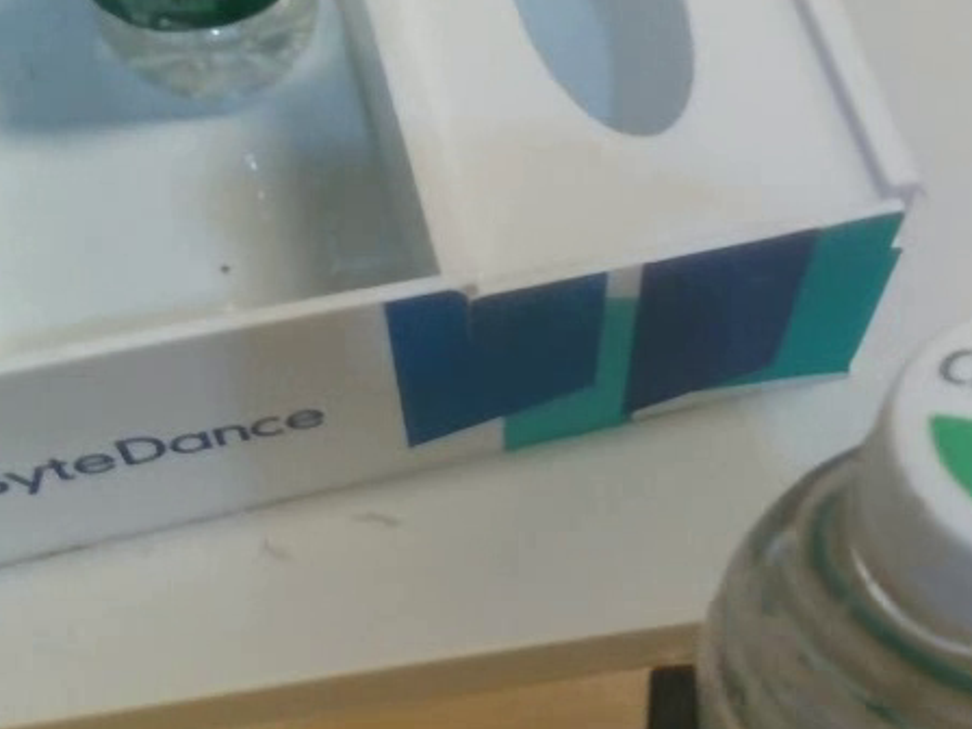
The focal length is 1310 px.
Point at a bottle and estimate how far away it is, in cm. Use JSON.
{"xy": [202, 35], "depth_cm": 34.5}
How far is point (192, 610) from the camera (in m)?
0.312
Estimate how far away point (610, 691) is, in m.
0.312
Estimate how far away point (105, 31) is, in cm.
35.2
